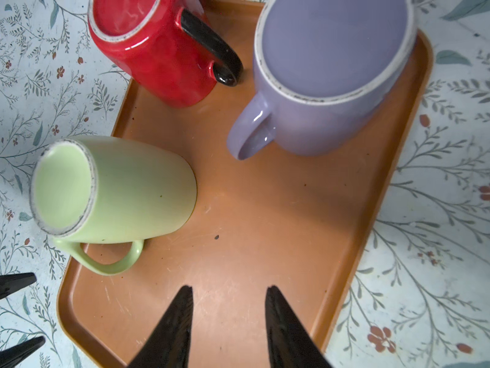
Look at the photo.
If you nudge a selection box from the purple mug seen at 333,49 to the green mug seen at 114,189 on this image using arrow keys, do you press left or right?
Left.
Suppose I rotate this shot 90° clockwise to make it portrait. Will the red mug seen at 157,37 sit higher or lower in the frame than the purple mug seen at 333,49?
Higher.
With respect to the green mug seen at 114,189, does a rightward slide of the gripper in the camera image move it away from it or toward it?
Away from it.
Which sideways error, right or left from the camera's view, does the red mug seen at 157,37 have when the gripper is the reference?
Left.
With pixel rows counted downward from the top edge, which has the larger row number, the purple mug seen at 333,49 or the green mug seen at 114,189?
The green mug.
